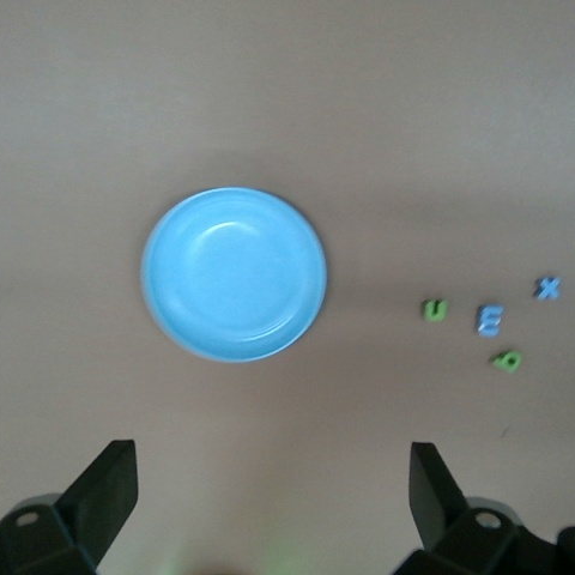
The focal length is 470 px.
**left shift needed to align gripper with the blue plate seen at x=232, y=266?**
yes

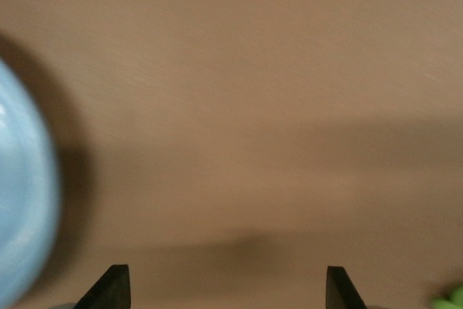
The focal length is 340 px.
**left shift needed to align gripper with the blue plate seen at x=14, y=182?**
yes

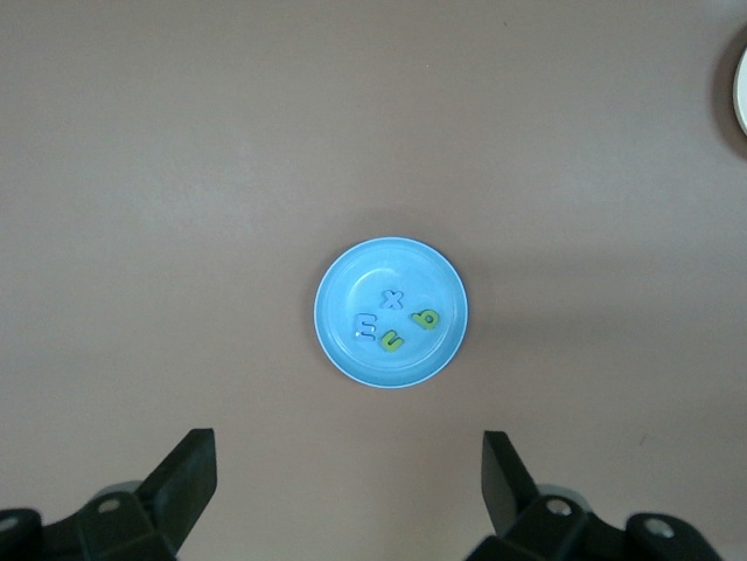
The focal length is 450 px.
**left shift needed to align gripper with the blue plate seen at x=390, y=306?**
no

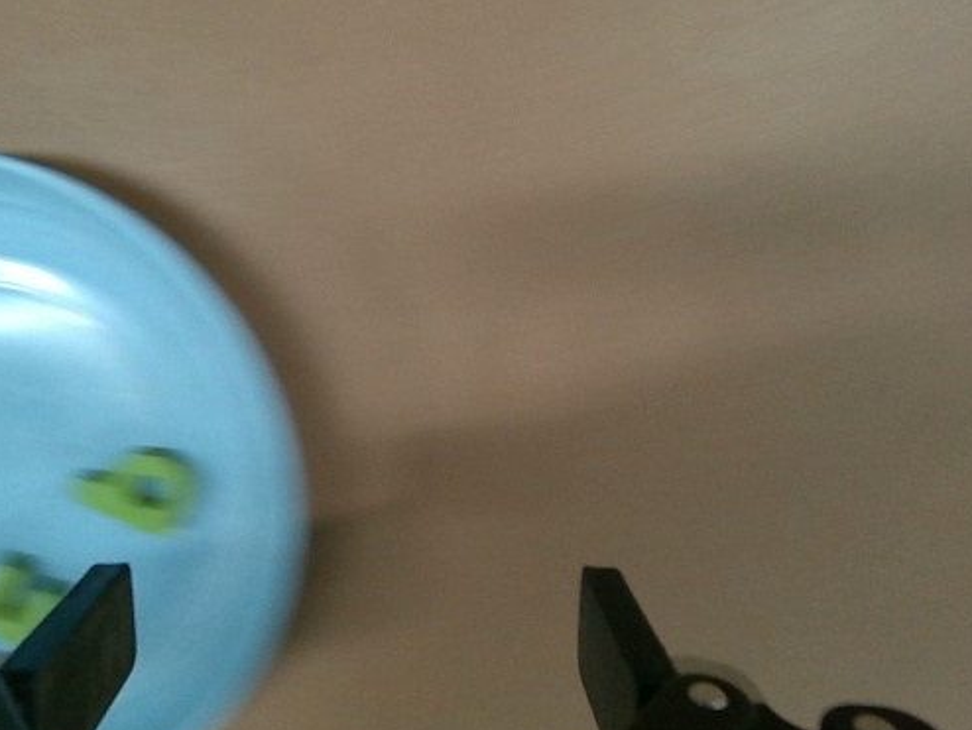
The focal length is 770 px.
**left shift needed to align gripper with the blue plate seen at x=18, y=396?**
yes

